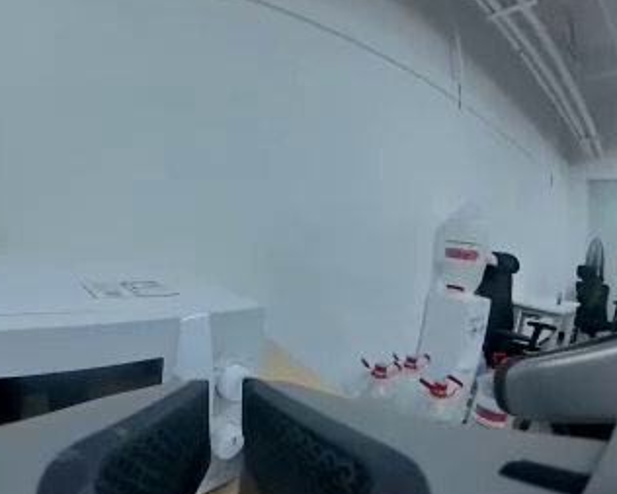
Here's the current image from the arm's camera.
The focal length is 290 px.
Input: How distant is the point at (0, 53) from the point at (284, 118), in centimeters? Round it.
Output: Somewhere around 123 cm.
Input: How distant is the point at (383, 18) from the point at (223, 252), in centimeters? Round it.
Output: Somewhere around 179 cm.
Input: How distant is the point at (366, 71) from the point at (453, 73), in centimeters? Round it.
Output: Somewhere around 100 cm.
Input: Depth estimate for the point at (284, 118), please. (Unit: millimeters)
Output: It's 1284 mm away.
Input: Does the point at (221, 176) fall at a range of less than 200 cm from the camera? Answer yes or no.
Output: yes
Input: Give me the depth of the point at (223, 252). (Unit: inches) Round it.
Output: Roughly 46 in.
